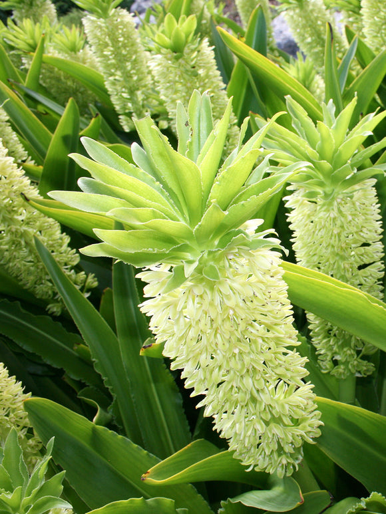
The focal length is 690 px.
* **the leafy bract crown seen at (176,191) depth estimate:** 16 inches.
* **length of the leafy bract crown seen at (176,191):** 6 inches.
